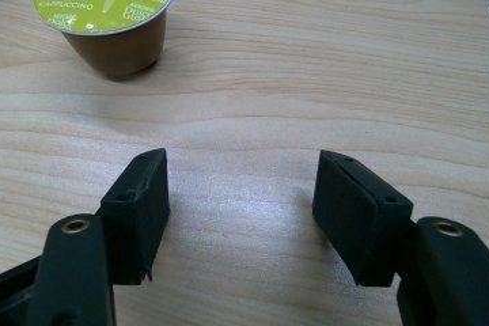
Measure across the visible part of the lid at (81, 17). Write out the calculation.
Physical size ≈ 4.1 cm
Edge pixels: (41, 17), (155, 17)
Size in the image = 155 - 41 = 114 px
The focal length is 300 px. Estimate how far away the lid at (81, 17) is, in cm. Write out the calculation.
Depth = focal length * physical size / size in the image = 300 * 4.1 / 114 = 10.8 cm
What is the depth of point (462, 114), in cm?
13.0
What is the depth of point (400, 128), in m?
0.127
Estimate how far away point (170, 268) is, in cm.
9.7
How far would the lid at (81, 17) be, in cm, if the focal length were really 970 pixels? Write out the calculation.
Depth = focal length * physical size / size in the image = 970 * 4.1 / 114 = 34.9 cm
